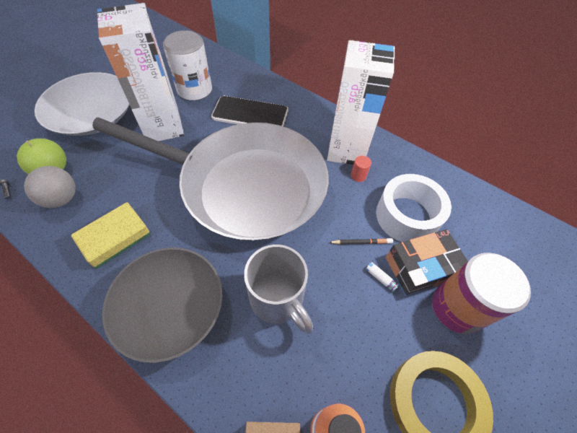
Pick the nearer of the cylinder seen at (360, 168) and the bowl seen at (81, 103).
The cylinder.
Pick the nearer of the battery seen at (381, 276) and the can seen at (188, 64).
The battery.
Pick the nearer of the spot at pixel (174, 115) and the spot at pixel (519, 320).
The spot at pixel (519, 320).
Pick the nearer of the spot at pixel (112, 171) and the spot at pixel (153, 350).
The spot at pixel (153, 350).
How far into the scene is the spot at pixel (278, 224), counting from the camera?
547 mm.
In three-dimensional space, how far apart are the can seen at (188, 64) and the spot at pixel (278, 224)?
354 mm.
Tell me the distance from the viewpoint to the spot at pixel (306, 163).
601 mm.
